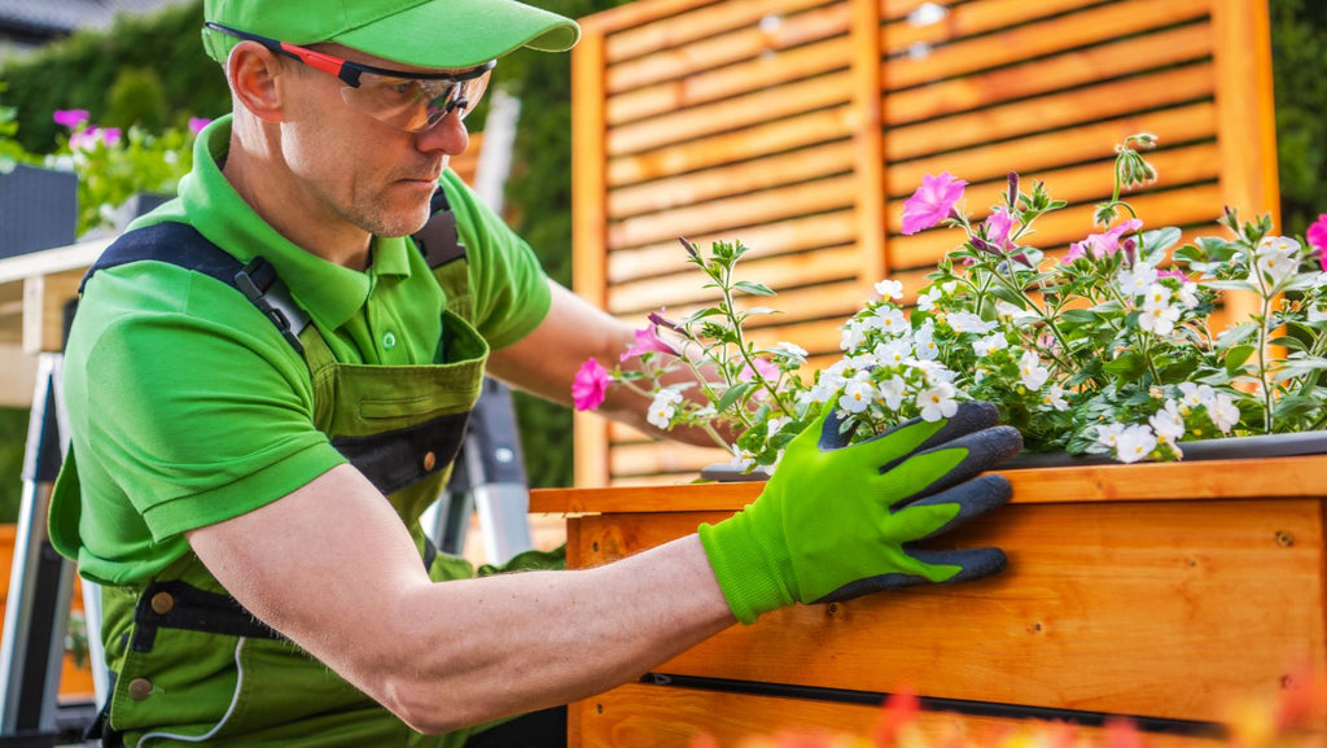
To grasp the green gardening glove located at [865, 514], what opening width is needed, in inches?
approximately 4.4 inches
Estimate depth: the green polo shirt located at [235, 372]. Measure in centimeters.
approximately 137.5 centimeters
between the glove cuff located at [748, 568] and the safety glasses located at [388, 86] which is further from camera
the safety glasses
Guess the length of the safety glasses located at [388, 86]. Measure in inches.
approximately 7.9 inches
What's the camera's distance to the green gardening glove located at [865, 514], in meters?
approximately 1.188 meters
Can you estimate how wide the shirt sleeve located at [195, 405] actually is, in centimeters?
approximately 19.1 centimeters
